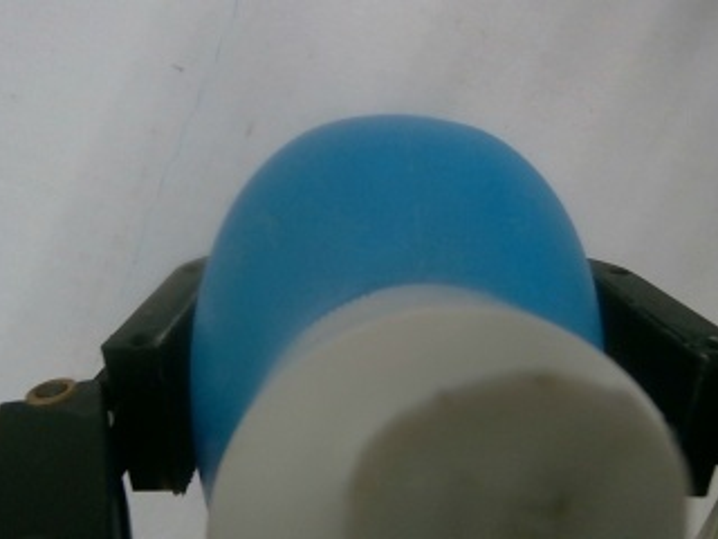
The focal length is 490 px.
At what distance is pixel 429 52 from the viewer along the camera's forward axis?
8.19 inches

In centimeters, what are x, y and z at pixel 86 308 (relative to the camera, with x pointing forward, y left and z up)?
(21.3, 12.1, -1.7)

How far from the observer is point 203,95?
0.206 metres

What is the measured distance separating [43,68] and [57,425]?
0.197m

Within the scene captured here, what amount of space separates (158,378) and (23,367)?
0.617 ft

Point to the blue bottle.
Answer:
(391, 259)

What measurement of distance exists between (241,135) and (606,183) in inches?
6.38

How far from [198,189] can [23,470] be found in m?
0.167

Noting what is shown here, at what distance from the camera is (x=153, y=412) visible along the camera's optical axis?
0.243 ft

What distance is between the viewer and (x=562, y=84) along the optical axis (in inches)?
8.34

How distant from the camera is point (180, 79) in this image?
0.672 feet

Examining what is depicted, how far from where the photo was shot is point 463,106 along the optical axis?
211mm

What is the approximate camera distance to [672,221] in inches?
8.68

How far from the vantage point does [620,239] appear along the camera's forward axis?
0.221 m

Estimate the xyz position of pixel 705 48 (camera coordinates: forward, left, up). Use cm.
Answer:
(21.3, -15.1, 9.6)
